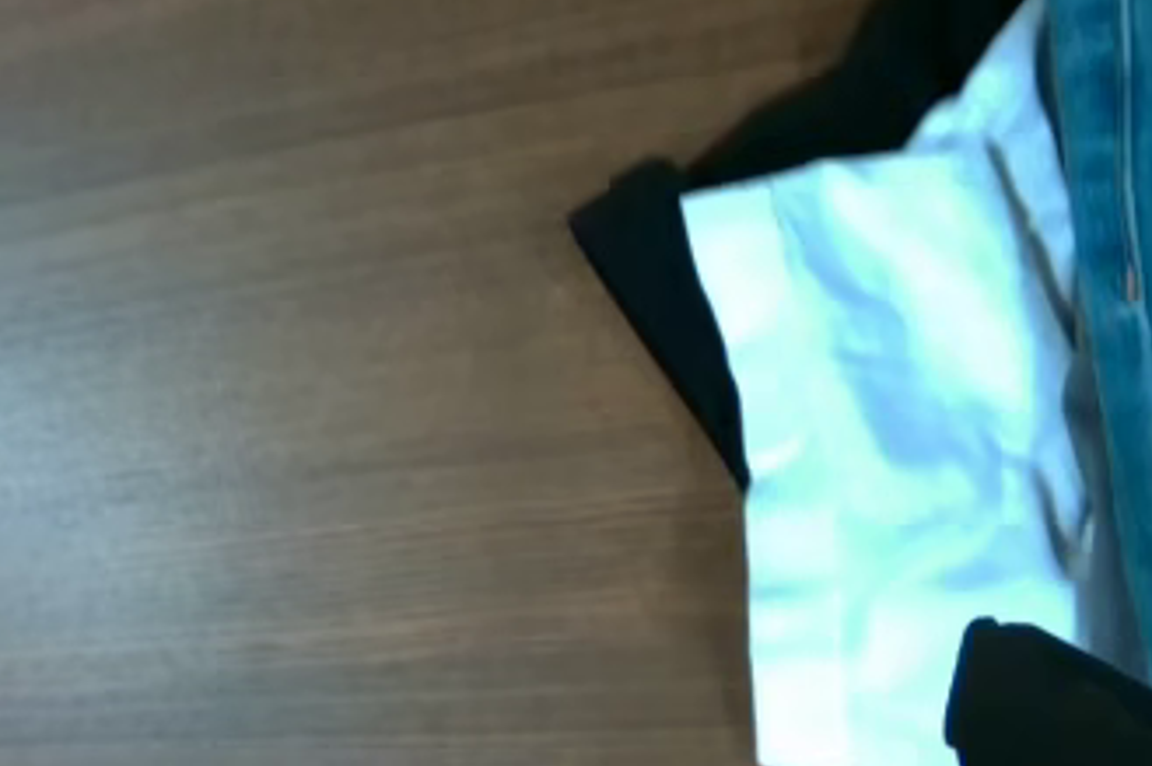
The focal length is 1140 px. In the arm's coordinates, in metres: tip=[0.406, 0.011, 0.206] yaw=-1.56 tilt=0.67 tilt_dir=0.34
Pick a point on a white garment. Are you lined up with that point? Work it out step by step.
White garment: pixel (880, 260)
Where the gripper would land if lowered vertically: (635, 547)
Gap right in the image ≈ 0.063 m
Gap up in the image ≈ 0.069 m
Image right, in the arm's axes = (cos(yaw), sin(yaw)) = (cos(-1.56), sin(-1.56)) = (0.011, -1.000)
Image up, in the arm's axes = (-sin(yaw), cos(yaw)) = (1.000, 0.011)
Move = gap right × image right + gap up × image up = 0.063 × (0.011, -1.000) + 0.069 × (1.000, 0.011) = (0.070, -0.062) m
Goal = tip + move = (0.406, 0.011) + (0.070, -0.062) = (0.476, -0.051) m
Length of the move = √(0.070² + (-0.062)²) = 0.094 m
Lined up (within 0.02 m)? 0.094 ≥ 0.02, so no
